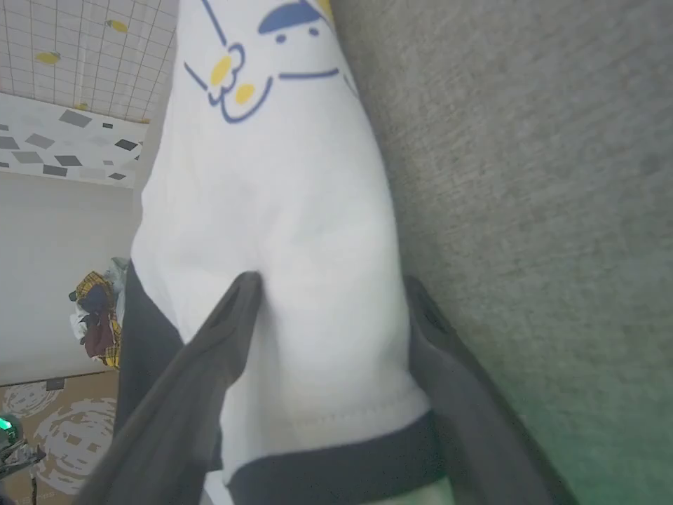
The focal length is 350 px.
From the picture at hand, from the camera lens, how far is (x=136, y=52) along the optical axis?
89.2cm

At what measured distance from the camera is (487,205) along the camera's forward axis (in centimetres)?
8.0

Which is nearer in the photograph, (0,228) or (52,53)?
(52,53)

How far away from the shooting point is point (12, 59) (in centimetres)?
81.9

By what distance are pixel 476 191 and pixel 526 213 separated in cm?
1.2

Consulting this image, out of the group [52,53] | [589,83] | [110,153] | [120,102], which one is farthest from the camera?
[110,153]

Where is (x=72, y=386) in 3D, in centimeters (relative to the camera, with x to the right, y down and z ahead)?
(-107.8, 55.1, 131.3)

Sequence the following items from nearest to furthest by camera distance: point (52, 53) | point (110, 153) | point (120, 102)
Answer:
point (52, 53) → point (120, 102) → point (110, 153)

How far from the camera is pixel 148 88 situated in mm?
1031

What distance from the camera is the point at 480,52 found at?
7.8 centimetres

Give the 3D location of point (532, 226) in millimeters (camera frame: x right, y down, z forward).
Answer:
(40, -5, 73)

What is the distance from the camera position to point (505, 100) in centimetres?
7.6

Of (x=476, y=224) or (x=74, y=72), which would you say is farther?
(x=74, y=72)

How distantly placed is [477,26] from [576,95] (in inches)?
1.14

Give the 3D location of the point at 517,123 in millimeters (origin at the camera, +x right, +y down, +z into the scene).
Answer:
(38, -27, 74)

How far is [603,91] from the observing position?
0.201ft

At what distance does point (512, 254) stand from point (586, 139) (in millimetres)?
25

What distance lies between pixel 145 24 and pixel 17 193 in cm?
113.7

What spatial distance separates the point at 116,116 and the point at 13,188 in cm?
75.1

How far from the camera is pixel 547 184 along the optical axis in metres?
0.071

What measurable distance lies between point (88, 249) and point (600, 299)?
1.908m

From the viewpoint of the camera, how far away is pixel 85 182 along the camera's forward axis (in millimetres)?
1581

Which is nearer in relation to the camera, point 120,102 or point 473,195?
point 473,195
